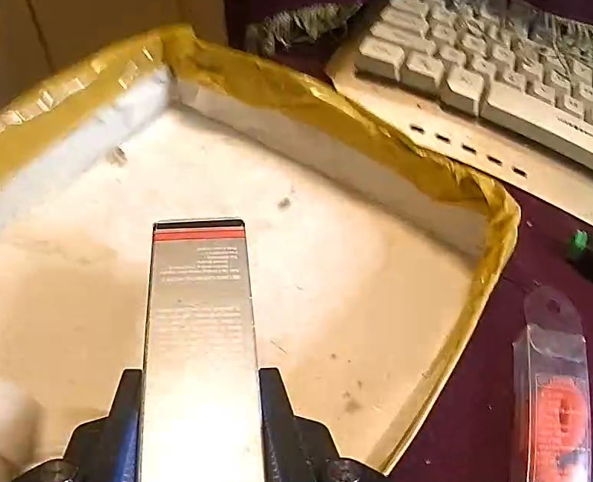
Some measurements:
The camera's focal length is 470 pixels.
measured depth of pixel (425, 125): 9 inches
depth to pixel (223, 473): 3 inches
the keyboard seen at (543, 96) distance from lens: 9 inches
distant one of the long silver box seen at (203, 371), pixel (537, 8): pixel (537, 8)
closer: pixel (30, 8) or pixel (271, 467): pixel (271, 467)
